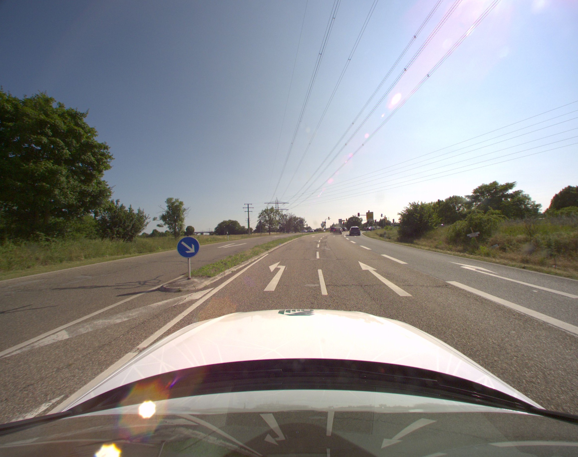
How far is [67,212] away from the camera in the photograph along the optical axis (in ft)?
44.8

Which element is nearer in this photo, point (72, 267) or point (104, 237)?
point (72, 267)

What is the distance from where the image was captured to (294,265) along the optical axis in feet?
28.9

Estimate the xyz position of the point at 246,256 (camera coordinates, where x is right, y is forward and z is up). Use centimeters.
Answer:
(-234, 1080, -142)

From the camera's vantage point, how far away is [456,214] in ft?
169

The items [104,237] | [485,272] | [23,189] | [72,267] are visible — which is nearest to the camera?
[485,272]

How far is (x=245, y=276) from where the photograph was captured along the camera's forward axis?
22.8 ft

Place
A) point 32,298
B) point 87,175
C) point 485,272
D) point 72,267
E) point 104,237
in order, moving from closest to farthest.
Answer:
1. point 32,298
2. point 485,272
3. point 72,267
4. point 87,175
5. point 104,237

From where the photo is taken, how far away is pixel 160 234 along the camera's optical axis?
23.1m

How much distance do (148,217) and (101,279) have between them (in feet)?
45.5

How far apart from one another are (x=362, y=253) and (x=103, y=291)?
1136cm

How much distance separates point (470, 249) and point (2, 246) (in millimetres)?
24890

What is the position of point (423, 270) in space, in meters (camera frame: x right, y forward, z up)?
(4.52, 7.47, -1.48)

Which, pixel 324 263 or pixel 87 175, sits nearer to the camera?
pixel 324 263

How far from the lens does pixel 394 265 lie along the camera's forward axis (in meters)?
8.62

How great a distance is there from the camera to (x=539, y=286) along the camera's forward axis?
17.5 feet

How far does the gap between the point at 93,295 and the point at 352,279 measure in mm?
6712

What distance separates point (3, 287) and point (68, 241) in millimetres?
8839

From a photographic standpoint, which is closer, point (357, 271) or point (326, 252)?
point (357, 271)

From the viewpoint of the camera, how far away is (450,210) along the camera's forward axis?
54.0 metres

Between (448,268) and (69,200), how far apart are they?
59.4 ft

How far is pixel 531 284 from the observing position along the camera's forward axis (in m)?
5.53

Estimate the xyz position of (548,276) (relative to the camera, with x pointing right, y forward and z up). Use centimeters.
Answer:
(743, 630, -142)
